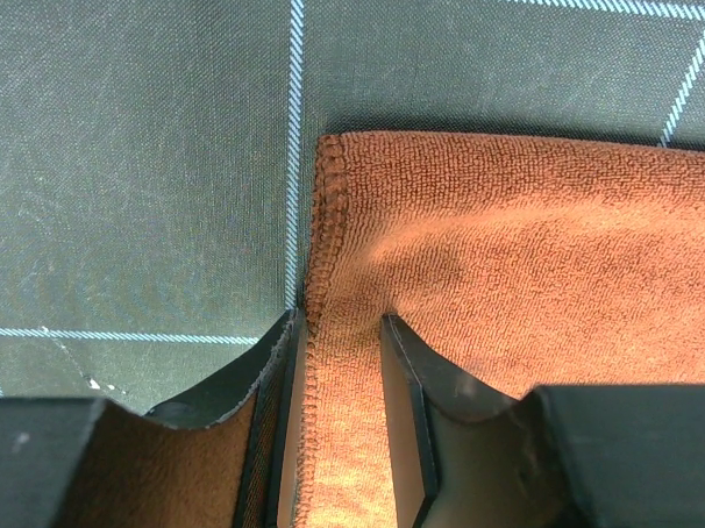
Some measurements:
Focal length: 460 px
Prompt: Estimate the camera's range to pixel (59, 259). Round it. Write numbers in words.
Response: fourteen centimetres

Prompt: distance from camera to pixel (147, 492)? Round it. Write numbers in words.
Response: four centimetres

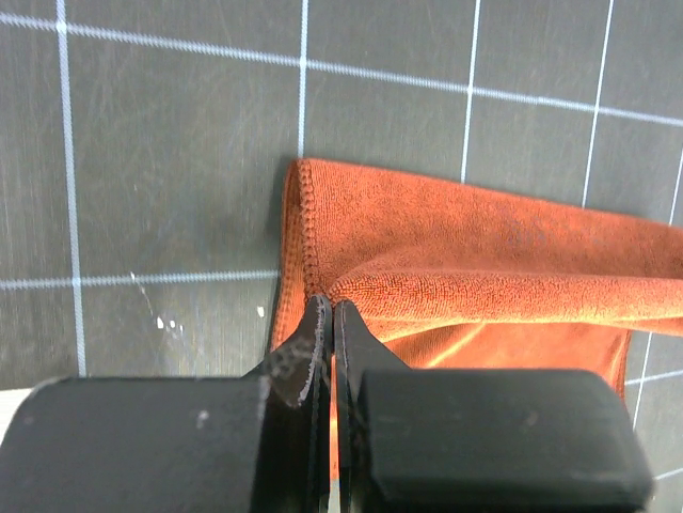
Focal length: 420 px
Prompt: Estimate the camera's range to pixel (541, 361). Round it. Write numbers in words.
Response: thirty centimetres

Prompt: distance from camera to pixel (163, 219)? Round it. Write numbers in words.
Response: twenty centimetres

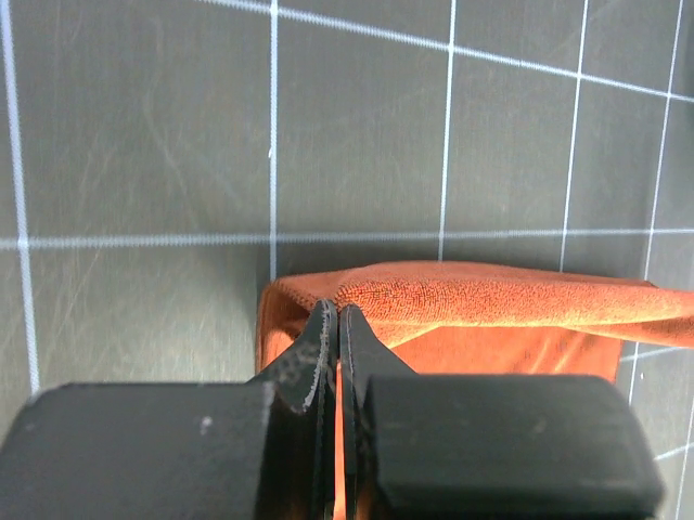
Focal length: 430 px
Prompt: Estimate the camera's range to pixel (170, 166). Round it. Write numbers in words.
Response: nineteen centimetres

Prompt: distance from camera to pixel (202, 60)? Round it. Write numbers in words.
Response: nineteen centimetres

